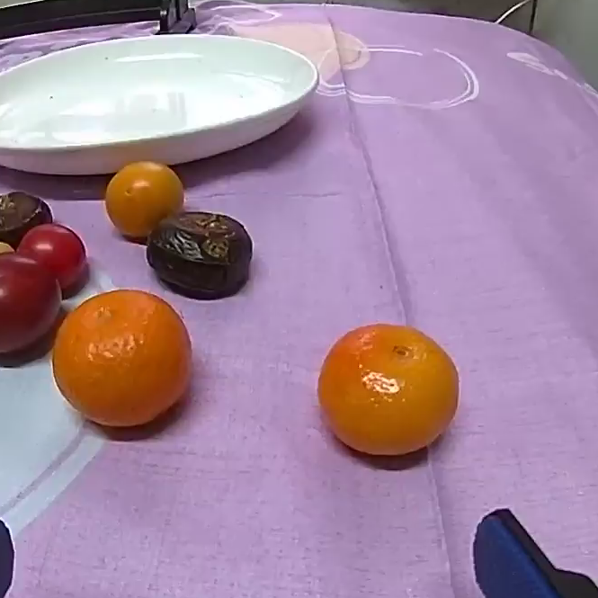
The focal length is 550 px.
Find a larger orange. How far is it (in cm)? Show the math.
Position in the image: (120, 351)
Endpoints: (52, 358), (191, 358)
Span in the image = 191 - 52 = 139 px
Actual span ≈ 4.4 cm
Depth = focal length * actual span / span in the image = 550 * 4.4 / 139 = 17.4 cm
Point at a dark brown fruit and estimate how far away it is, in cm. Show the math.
Position in the image: (200, 253)
Endpoints: (147, 254), (251, 254)
Span in the image = 251 - 147 = 104 px
Actual span ≈ 4.2 cm
Depth = focal length * actual span / span in the image = 550 * 4.2 / 104 = 22.2 cm
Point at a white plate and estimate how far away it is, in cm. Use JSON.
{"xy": [101, 107], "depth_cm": 37.2}
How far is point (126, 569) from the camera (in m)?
0.145
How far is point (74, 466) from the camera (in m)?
0.170
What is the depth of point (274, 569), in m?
0.145
